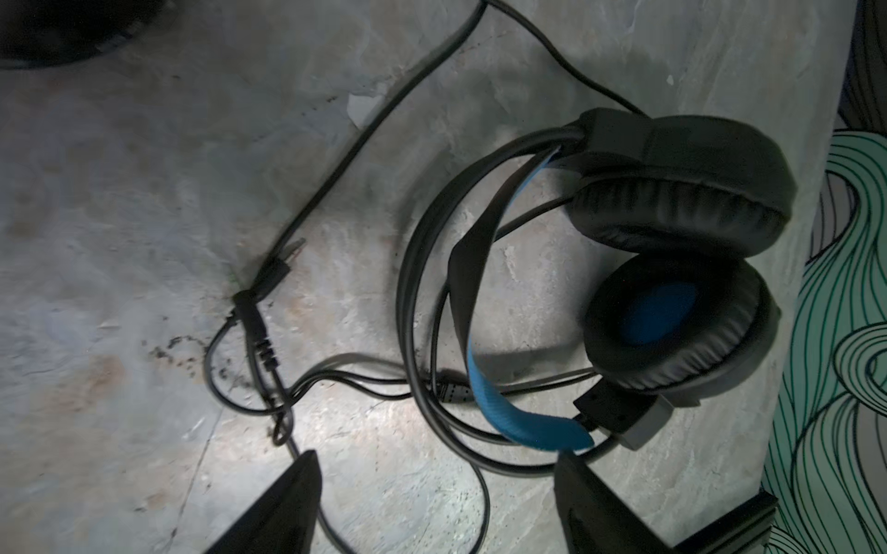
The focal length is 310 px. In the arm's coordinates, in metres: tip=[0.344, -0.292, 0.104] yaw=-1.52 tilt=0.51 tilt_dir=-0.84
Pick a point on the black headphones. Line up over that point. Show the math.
Black headphones: pixel (685, 197)
Spot straight below the gripper: (368, 356)
Error right in the picture ≈ 0.132 m
Error up in the picture ≈ 0.079 m
Picture right, in the arm's axes = (cos(yaw), sin(yaw)) = (cos(-1.52), sin(-1.52)) = (0.051, -0.999)
Picture up, in the arm's axes = (-sin(yaw), cos(yaw)) = (0.999, 0.051)
Move = error right · picture right + error up · picture up = 0.132 · (0.051, -0.999) + 0.079 · (0.999, 0.051) = (0.086, -0.128) m
New position = tip + move = (0.344, -0.292) + (0.086, -0.128) = (0.430, -0.420) m
Distance to move = √(0.086² + (-0.128)²) = 0.154 m
Lined up to begin with (within 0.02 m)? 0.154 ≥ 0.02, so no
